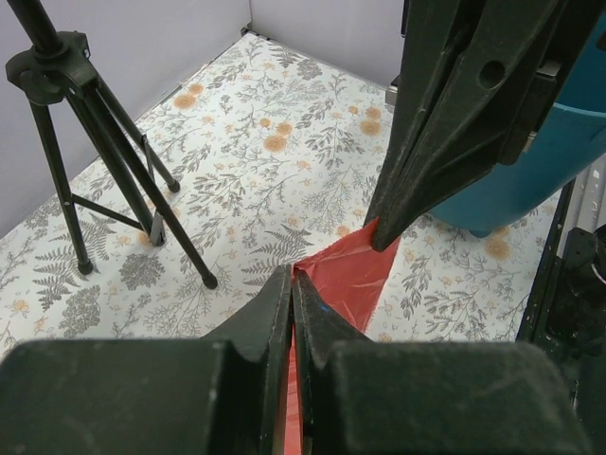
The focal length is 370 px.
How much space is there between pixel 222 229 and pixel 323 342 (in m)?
0.508

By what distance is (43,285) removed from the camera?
512 millimetres

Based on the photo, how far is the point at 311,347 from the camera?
0.071m

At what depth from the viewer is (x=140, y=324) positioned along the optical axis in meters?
0.492

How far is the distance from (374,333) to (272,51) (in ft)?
2.036

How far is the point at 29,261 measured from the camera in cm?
53.0

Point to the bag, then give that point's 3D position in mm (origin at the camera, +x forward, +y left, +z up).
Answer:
(348, 275), at (168, -24, -20)

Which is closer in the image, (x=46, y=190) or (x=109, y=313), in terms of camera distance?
(x=109, y=313)

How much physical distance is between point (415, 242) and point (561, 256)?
233 millimetres

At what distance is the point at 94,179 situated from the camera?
608 mm

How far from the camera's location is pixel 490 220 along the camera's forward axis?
529 millimetres

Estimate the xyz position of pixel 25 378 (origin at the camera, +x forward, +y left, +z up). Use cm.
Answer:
(3.1, 2.3, -1.3)

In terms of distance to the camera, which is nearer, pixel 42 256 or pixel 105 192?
pixel 42 256

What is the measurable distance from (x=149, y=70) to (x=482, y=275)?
0.665 meters

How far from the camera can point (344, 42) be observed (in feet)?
2.529

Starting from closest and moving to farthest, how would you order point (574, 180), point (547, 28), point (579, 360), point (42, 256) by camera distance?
point (547, 28) < point (579, 360) < point (42, 256) < point (574, 180)

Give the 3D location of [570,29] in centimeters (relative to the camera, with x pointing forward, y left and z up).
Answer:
(14.2, -10.7, 7.8)

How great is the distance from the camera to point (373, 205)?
165 mm
